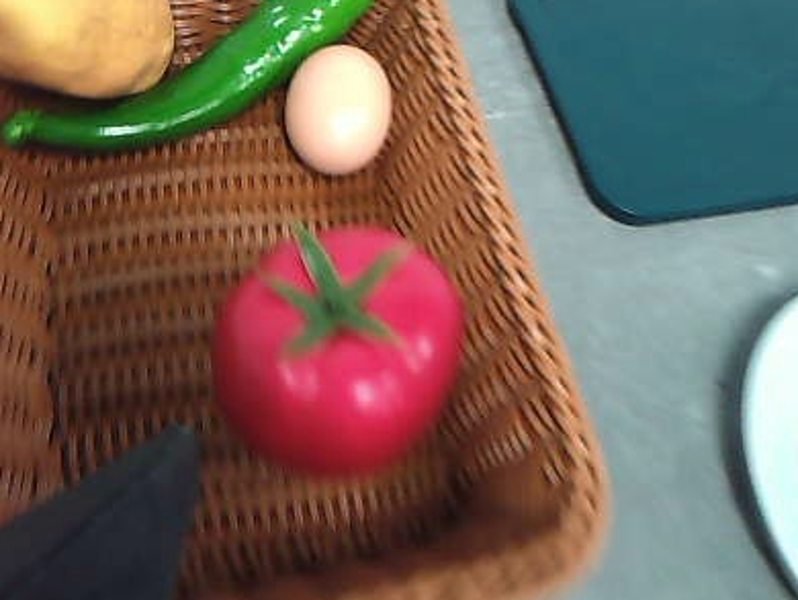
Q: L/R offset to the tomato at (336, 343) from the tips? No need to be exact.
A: left 5 centimeters
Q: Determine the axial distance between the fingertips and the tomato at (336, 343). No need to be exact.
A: 15 centimeters
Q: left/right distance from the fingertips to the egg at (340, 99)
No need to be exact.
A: left 7 centimeters
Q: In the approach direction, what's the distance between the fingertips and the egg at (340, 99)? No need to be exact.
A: 26 centimeters
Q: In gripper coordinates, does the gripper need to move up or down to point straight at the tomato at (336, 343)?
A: down
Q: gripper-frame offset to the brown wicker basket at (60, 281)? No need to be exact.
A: left 16 centimeters, then down 7 centimeters, then forward 21 centimeters
